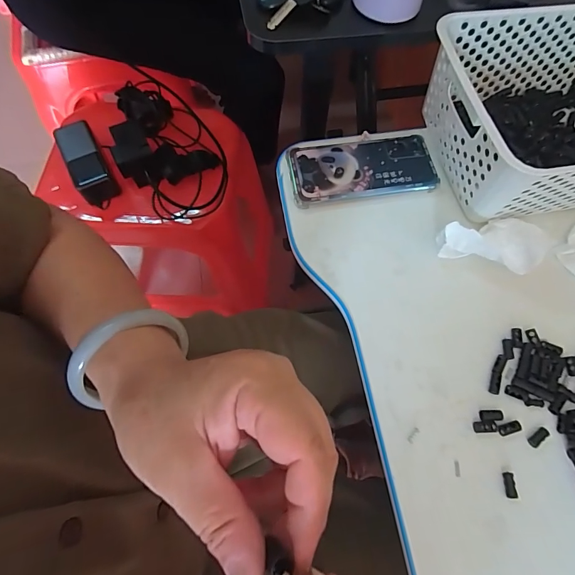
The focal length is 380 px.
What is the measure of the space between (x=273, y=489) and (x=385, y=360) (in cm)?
20.1

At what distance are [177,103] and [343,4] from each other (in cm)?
39.4

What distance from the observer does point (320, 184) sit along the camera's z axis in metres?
0.413

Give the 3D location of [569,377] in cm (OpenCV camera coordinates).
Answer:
(26.7, 8.2, 35.1)

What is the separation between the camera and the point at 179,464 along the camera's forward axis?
0.162 metres

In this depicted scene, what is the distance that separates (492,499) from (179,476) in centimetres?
28.3

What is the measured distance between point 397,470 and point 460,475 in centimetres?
5.4

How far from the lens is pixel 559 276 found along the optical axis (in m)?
0.386

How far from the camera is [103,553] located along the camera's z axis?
9.85 inches

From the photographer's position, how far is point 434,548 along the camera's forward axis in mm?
305

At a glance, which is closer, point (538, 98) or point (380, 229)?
point (380, 229)

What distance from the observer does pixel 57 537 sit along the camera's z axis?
0.231 meters

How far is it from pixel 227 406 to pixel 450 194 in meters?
0.363

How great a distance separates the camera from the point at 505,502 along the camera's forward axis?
319 millimetres

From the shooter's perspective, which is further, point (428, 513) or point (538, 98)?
point (538, 98)

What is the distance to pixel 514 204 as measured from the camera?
0.367m

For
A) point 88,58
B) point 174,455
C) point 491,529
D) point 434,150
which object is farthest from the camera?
point 88,58

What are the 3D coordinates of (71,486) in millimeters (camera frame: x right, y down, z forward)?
(-124, 113, 243)

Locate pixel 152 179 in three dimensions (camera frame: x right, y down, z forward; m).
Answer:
(-0.212, -0.176, 0.614)

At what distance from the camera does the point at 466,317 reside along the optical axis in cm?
37.0

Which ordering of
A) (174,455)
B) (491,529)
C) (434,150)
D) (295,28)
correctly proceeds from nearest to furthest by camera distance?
1. (174,455)
2. (491,529)
3. (295,28)
4. (434,150)

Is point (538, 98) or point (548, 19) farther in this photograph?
point (538, 98)

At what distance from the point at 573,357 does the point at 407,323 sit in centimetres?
16.2
